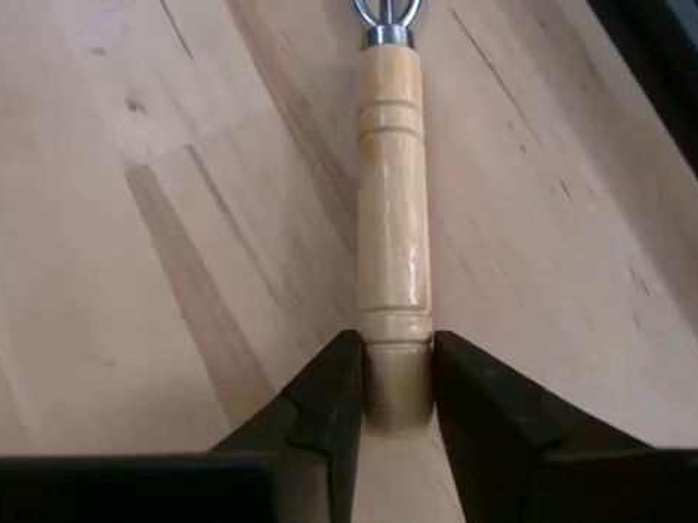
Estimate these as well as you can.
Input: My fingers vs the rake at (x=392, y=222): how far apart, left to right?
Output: 3 millimeters to the left
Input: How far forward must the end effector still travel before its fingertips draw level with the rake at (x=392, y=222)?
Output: 6 millimeters
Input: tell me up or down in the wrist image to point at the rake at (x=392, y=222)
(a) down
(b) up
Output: b
